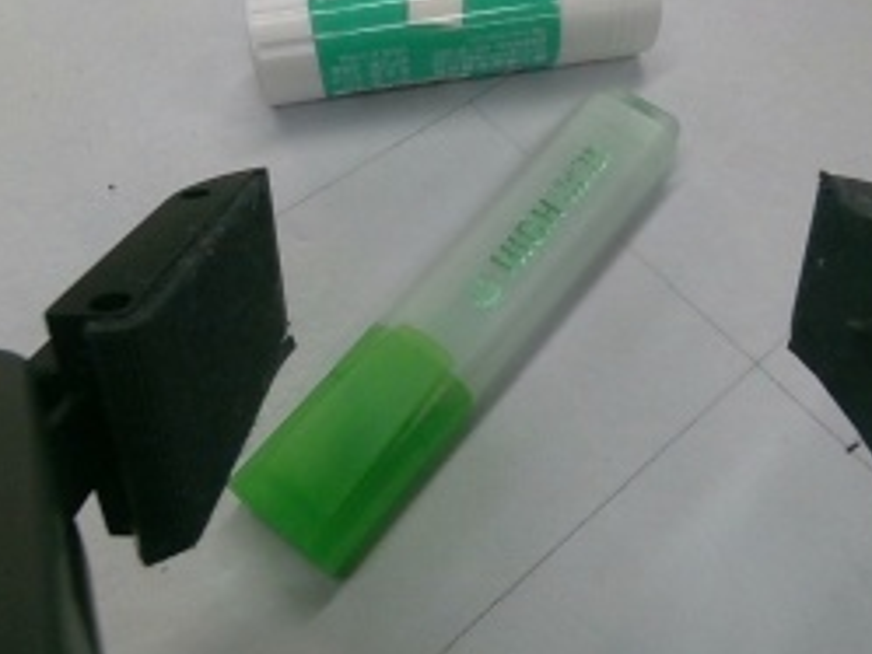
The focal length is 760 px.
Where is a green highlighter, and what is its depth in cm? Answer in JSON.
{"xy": [464, 320], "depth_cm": 14.3}
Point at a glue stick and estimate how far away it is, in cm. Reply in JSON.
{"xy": [453, 22], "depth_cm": 17.2}
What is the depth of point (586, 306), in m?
0.16
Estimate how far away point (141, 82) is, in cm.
18.9
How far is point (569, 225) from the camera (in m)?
0.15
